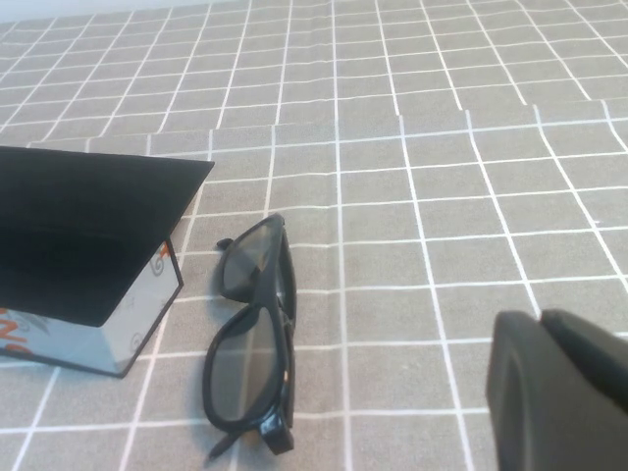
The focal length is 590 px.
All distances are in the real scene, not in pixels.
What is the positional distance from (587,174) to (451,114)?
0.115 meters

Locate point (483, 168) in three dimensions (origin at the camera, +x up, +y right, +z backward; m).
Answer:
(0.054, 0.115, -0.401)

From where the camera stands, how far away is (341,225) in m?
0.369

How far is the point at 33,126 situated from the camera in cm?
51.2

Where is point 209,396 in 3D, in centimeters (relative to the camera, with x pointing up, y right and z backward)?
(-6.9, -4.8, -27.9)

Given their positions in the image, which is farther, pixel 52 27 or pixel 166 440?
pixel 52 27

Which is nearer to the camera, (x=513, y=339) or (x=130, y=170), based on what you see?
(x=513, y=339)

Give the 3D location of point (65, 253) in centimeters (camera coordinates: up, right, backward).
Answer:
(-0.3, -12.9, -31.4)

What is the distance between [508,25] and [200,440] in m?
0.494

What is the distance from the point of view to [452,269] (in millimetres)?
331

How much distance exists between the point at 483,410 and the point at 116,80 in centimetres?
46.1

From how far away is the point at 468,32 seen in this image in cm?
57.2

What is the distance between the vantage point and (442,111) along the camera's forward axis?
46.4 centimetres

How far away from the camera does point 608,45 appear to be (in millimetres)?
523

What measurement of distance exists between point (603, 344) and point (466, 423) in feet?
0.558

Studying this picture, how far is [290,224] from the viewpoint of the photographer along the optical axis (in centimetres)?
37.4

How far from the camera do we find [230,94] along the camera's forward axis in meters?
0.521

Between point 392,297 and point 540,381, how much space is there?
230 mm

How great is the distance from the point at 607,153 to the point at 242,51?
35.2cm

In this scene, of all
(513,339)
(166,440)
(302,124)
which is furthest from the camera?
(302,124)

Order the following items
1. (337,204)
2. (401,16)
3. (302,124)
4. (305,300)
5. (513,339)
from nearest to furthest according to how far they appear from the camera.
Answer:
(513,339) < (305,300) < (337,204) < (302,124) < (401,16)

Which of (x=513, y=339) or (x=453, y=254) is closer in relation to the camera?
(x=513, y=339)

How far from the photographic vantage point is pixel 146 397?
0.284 metres
